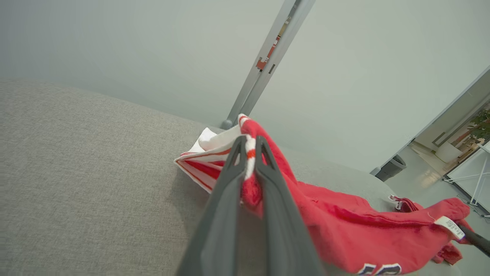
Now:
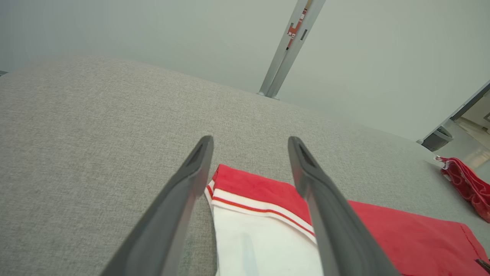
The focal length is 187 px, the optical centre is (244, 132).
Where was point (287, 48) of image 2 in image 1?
[255, 80]
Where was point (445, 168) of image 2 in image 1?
[398, 208]
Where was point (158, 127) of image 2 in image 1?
[90, 185]
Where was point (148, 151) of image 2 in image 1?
[71, 221]
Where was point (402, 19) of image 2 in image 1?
[360, 61]
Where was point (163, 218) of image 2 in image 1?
on the gripper
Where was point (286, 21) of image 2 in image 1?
[254, 55]
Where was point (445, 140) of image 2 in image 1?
[400, 168]
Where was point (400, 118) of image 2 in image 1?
[360, 148]
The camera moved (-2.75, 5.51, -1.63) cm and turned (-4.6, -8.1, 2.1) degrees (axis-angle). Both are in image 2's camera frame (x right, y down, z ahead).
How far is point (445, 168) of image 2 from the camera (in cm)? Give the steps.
Match in image 1: (398, 208)
Lens distortion: too large to triangulate
Depth by eye: about 42.9 cm
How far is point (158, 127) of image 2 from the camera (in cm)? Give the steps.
Match in image 1: (90, 185)
Lens distortion: too large to triangulate
Depth by eye: about 25.0 cm
